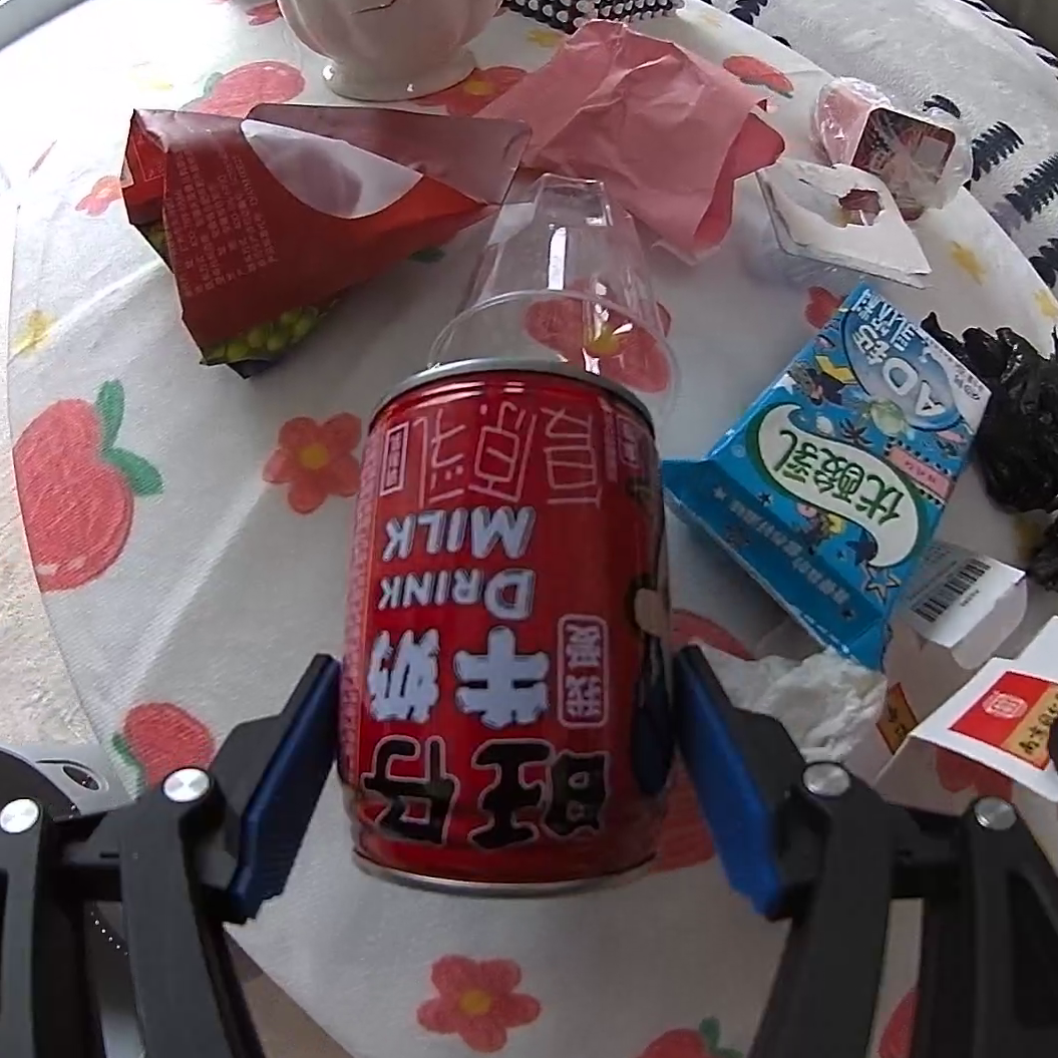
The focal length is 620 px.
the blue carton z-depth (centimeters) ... 15.2
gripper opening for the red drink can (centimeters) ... 5.5
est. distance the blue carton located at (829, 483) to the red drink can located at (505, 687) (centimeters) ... 11.4
